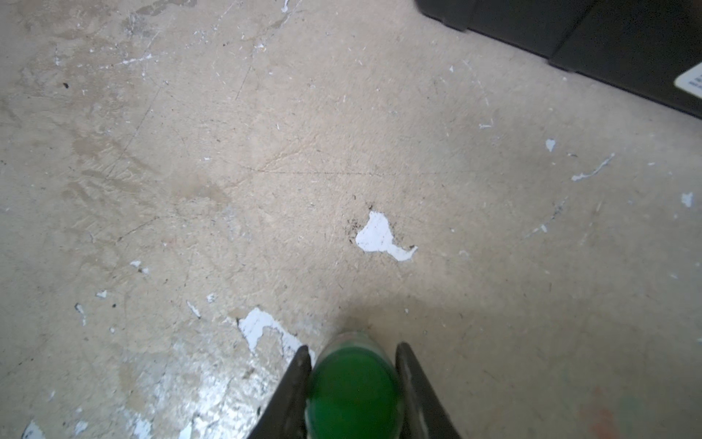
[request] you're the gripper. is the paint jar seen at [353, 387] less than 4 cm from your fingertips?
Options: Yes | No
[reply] Yes
